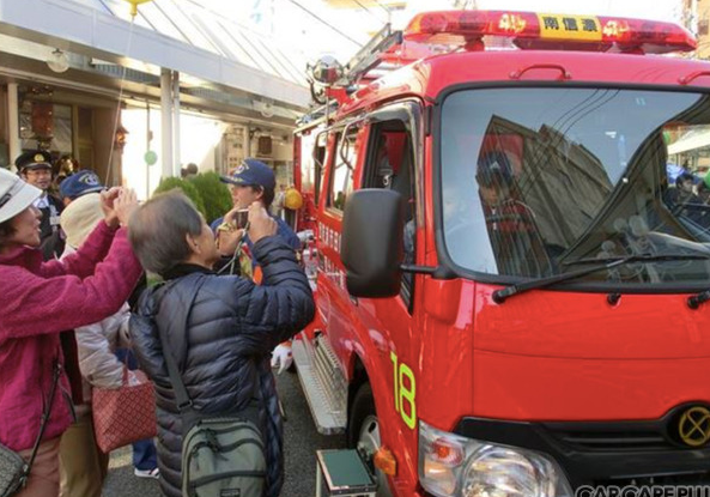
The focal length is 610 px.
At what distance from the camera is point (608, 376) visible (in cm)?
199

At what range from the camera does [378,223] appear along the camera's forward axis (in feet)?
6.67

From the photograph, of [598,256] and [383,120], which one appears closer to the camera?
[598,256]

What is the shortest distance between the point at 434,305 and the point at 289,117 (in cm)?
1738

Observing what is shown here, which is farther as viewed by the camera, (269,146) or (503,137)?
(269,146)

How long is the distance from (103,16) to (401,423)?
25.1 ft

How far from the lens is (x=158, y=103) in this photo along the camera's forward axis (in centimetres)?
1398

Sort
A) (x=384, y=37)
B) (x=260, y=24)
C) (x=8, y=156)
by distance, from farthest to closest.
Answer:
(x=260, y=24) → (x=8, y=156) → (x=384, y=37)

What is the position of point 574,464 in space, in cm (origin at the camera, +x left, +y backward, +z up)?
(-72, -201, -71)

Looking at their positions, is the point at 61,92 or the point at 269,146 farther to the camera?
the point at 269,146

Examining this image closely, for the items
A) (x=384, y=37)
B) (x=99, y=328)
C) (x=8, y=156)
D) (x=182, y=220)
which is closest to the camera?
(x=182, y=220)

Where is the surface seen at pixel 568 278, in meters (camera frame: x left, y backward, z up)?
(-0.70, -2.02, -0.10)

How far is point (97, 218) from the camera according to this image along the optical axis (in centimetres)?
298

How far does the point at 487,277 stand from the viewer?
6.78 feet

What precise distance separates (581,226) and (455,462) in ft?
3.10

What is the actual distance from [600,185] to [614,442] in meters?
0.93

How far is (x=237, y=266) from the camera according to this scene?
12.2 ft

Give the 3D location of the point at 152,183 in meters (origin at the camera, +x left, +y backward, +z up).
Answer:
(5.02, -15.18, 1.60)

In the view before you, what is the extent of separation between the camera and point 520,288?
1.99 m

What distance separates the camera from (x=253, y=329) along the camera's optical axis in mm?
2005

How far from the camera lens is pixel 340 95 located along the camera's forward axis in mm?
4235

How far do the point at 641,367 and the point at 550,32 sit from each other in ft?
5.52

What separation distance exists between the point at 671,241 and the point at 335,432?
6.15 ft
